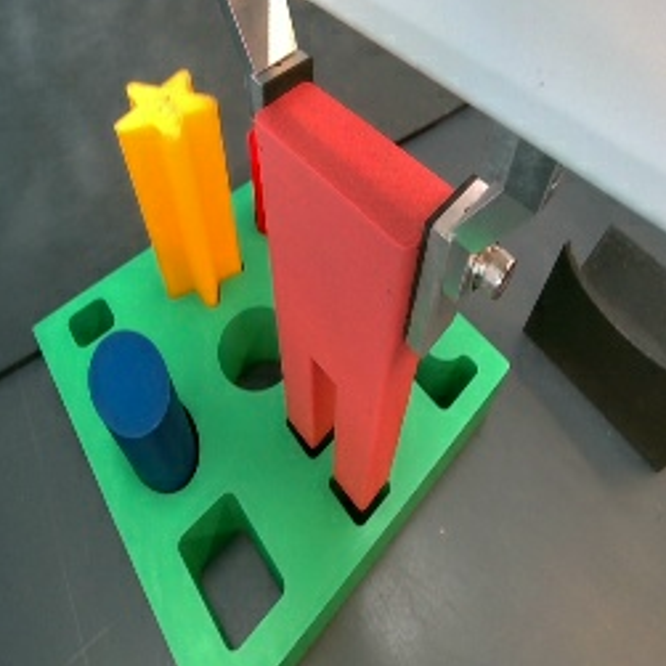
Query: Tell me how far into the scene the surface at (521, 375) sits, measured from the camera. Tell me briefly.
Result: In camera coordinates, the surface at (521, 375) has a depth of 33.3 centimeters.
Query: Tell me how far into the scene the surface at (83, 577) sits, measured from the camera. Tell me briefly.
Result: In camera coordinates, the surface at (83, 577) has a depth of 25.3 centimeters.
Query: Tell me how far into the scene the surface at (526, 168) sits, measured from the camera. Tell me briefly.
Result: In camera coordinates, the surface at (526, 168) has a depth of 8.8 centimeters.
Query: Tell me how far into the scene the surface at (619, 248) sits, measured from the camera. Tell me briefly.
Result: In camera coordinates, the surface at (619, 248) has a depth of 36.0 centimeters.
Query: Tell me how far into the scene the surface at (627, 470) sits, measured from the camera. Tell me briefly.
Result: In camera coordinates, the surface at (627, 470) has a depth of 29.8 centimeters.
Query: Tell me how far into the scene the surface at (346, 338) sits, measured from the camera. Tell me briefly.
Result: In camera coordinates, the surface at (346, 338) has a depth of 15.1 centimeters.
